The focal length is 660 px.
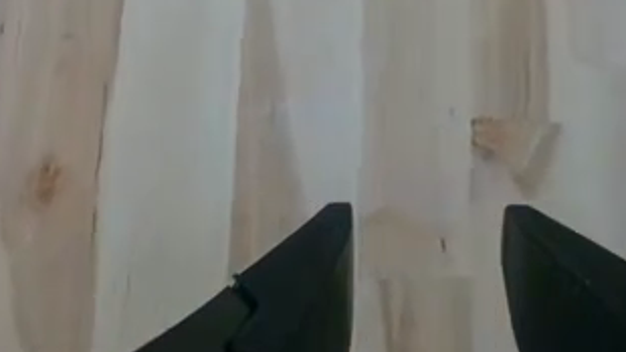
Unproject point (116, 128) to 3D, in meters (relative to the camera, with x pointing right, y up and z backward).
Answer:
(-0.068, 0.017, -0.233)

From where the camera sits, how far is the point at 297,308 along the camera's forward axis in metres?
0.071

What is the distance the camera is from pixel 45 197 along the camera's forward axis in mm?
228

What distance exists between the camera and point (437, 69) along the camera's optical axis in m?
0.247

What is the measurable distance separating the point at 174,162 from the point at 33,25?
6.9 cm

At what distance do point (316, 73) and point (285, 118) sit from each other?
0.020 metres

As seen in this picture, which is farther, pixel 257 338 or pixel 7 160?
pixel 7 160

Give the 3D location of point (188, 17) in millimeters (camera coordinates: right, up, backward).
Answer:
(-45, 58, -239)

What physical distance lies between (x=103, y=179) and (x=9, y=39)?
5.9cm

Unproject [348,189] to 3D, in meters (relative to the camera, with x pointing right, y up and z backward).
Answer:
(0.013, -0.004, -0.239)

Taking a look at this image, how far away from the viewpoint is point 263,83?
239 millimetres

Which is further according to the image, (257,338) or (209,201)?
(209,201)

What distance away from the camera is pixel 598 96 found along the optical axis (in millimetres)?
254

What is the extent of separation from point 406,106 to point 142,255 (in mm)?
108

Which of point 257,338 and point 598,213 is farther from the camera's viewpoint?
point 598,213

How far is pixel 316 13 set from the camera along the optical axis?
244mm

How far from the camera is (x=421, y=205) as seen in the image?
9.49 inches

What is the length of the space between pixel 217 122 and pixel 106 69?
0.140ft

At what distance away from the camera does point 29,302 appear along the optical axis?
22.4 cm

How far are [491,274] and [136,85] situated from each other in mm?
145

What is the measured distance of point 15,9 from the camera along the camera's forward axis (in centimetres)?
23.4
